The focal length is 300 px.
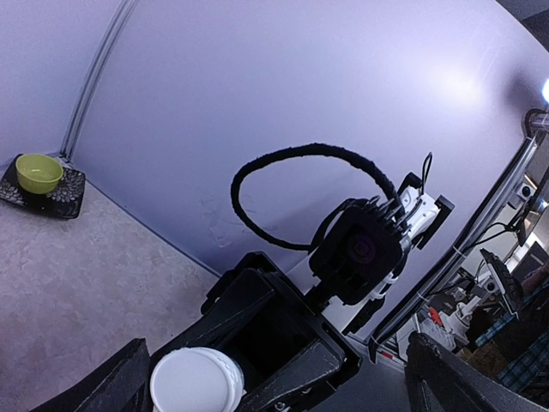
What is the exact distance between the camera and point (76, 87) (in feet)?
2.097

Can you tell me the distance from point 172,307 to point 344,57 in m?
0.607

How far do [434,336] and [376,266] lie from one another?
2.659 feet

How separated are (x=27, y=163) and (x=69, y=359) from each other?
1.448ft

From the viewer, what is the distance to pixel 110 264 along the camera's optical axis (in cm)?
51.2

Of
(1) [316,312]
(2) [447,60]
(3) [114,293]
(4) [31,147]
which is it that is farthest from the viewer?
(4) [31,147]

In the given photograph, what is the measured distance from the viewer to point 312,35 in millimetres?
574

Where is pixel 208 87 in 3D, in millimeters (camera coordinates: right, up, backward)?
(-154, 270, -644)

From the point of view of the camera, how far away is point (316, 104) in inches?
24.34

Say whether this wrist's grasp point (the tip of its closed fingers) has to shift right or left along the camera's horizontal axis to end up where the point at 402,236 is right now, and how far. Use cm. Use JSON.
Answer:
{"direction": "right", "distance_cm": 5.3}

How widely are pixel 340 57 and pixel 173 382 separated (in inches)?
25.29

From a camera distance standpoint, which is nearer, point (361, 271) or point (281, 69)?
point (361, 271)

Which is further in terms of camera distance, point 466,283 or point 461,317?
point 461,317

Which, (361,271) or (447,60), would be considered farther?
(447,60)

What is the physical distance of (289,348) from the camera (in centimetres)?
15.7

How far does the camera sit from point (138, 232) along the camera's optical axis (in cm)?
64.1

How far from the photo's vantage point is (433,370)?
73 mm

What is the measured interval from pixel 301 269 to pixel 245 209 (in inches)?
21.06

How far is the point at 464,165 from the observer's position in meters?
0.595

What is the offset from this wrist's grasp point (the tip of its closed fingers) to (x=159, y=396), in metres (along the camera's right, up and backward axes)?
(-0.040, -0.013, 0.012)

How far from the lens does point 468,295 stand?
44.38 inches

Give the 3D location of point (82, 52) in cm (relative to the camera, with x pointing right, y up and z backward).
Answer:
(-48.0, 38.2, -58.0)

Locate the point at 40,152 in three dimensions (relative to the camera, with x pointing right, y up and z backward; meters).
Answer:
(-0.631, 0.145, -0.636)

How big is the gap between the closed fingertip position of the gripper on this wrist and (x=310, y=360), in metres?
0.050

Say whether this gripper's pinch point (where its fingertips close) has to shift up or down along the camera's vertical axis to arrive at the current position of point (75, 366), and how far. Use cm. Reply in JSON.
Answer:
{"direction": "down", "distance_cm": 16.9}

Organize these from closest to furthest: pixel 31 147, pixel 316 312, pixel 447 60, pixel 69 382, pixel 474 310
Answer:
pixel 316 312
pixel 69 382
pixel 447 60
pixel 31 147
pixel 474 310

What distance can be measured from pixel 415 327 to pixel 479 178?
1.536 feet
